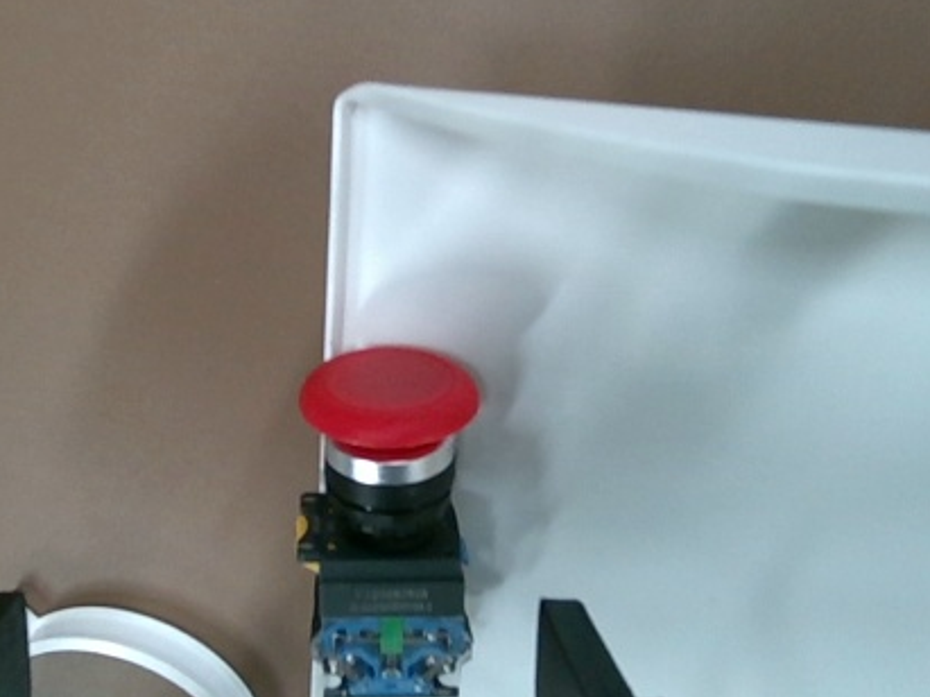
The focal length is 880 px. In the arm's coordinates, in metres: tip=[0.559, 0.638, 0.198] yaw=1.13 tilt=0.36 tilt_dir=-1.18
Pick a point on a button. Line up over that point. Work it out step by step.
Button: pixel (388, 526)
Going straight down, the gripper lands at: (336, 511)
Error right in the image ≈ 0.012 m
Error up in the image ≈ -0.002 m
Image right, in the arm's axes = (cos(yaw), sin(yaw)) = (cos(1.13), sin(1.13)) = (0.427, 0.904)
Image up, in the arm's axes = (-sin(yaw), cos(yaw)) = (-0.904, 0.427)
Move = error right × image right + error up × image up = 0.012 × (0.427, 0.904) + (-0.002) × (-0.904, 0.427) = (0.007, 0.010) m
Target = tip + move = (0.559, 0.638) + (0.007, 0.010) = (0.566, 0.648) m
Distance to move = √(0.007² + 0.010²) = 0.012 m
Lined up before the move (within 0.02 m)? 0.012 < 0.02, so yes
